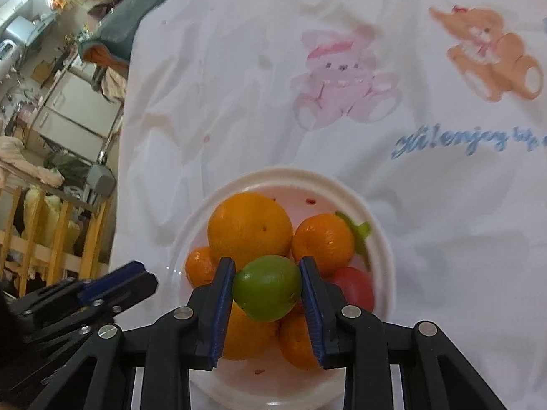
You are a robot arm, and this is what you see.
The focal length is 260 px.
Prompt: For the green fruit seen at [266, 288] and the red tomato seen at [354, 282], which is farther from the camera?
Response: The red tomato

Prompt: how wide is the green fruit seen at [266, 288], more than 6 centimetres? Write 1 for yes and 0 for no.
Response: 0

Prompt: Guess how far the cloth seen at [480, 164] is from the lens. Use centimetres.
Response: 13 centimetres

